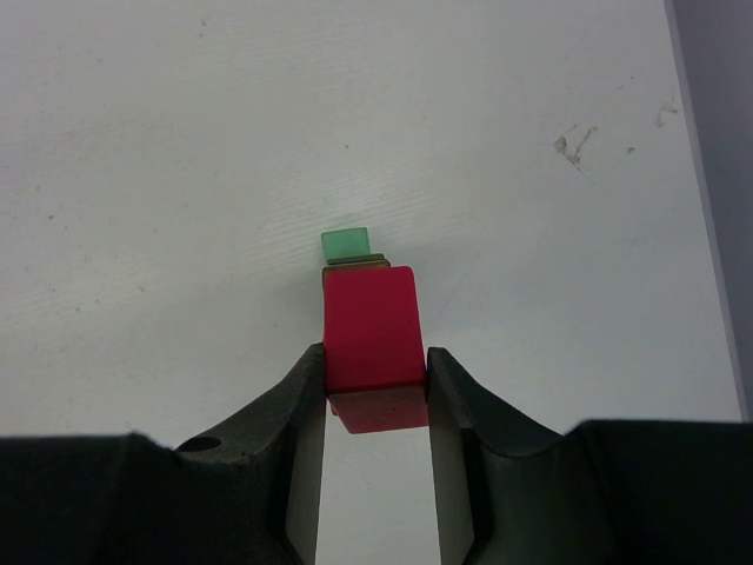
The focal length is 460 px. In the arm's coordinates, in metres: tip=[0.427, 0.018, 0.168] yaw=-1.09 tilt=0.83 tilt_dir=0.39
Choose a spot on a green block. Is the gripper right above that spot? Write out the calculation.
Green block: pixel (346, 244)
Where the gripper would land: (381, 345)
Offset right in the image ≈ -0.010 m
Offset up in the image ≈ 0.040 m
Image right, in the arm's axes = (cos(yaw), sin(yaw)) = (cos(-1.09), sin(-1.09)) = (0.462, -0.887)
Image up, in the arm's axes = (-sin(yaw), cos(yaw)) = (0.887, 0.462)
Move = offset right * image right + offset up * image up = -0.010 * (0.462, -0.887) + 0.040 * (0.887, 0.462) = (0.031, 0.027) m
Target = tip + move = (0.427, 0.018) + (0.031, 0.027) = (0.458, 0.045) m
Length of the move = sqrt(0.031^2 + 0.027^2) = 0.041 m
Lined up (within 0.02 m)? 0.041 >= 0.02, so no
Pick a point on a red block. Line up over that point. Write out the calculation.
Red block: pixel (373, 318)
Where the gripper would land: (381, 345)
Offset right in the image ≈ -0.003 m
Offset up in the image ≈ 0.009 m
Image right, in the arm's axes = (cos(yaw), sin(yaw)) = (cos(-1.09), sin(-1.09)) = (0.462, -0.887)
Image up, in the arm's axes = (-sin(yaw), cos(yaw)) = (0.887, 0.462)
Move = offset right * image right + offset up * image up = -0.003 * (0.462, -0.887) + 0.009 * (0.887, 0.462) = (0.007, 0.007) m
Target = tip + move = (0.427, 0.018) + (0.007, 0.007) = (0.434, 0.025) m
Length of the move = sqrt(0.007^2 + 0.007^2) = 0.010 m
Already lined up (within 0.02 m)? 0.010 < 0.02, so yes
